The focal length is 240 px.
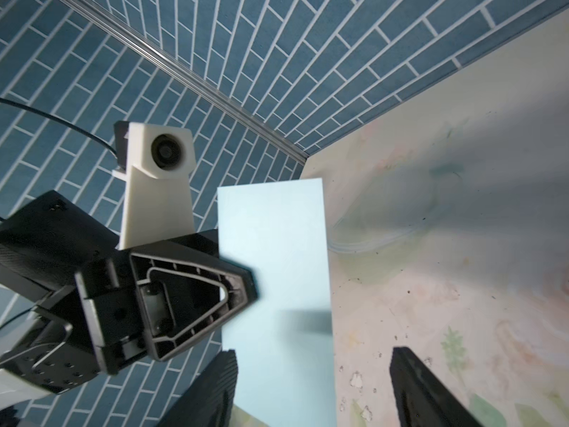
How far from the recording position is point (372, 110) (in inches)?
22.56

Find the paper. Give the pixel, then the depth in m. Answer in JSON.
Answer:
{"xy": [276, 240], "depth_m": 0.118}

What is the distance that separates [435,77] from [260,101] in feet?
1.54

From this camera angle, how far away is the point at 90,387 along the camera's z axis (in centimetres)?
63.1

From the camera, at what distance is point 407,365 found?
7.4 centimetres

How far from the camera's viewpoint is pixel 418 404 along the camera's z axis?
0.06 m

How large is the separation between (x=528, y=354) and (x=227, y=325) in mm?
229

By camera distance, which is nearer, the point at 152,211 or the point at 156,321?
the point at 156,321

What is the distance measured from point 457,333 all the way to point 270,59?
0.61 meters

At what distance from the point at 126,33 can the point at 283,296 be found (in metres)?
0.86

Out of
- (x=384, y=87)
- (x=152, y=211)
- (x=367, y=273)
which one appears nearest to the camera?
(x=152, y=211)

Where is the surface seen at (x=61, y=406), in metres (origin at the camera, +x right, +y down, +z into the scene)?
(-0.524, 0.427, 0.608)

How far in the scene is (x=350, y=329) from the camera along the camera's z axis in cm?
33.4

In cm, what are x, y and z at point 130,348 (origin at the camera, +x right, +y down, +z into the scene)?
(-8.4, 7.0, 13.9)

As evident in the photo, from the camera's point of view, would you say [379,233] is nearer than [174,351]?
No

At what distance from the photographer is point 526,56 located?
27.4 cm

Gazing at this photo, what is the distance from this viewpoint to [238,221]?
0.13 metres

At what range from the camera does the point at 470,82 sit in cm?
33.4
